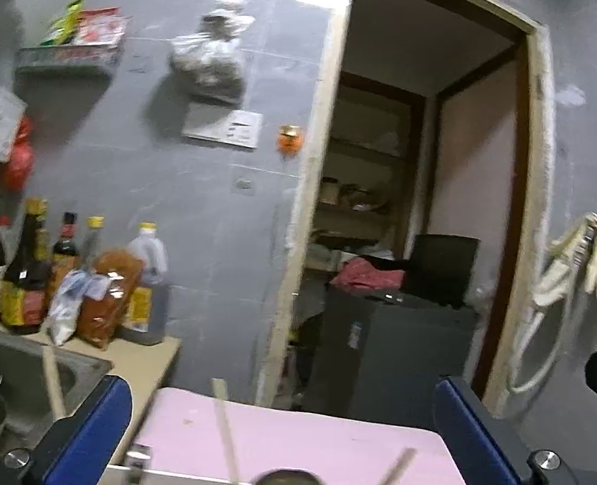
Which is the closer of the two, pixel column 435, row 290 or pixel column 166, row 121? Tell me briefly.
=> Pixel column 166, row 121, it seems.
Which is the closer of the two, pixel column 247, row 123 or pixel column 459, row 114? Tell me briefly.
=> Pixel column 247, row 123, it seems.
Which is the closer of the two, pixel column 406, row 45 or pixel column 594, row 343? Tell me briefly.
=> Pixel column 594, row 343, it seems.
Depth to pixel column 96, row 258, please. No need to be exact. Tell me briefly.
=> 0.78m, roughly.
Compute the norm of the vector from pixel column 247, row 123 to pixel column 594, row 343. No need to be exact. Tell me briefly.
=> I get 1.07m.
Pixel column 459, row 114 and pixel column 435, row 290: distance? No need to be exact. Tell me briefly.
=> Estimated: 0.99m.
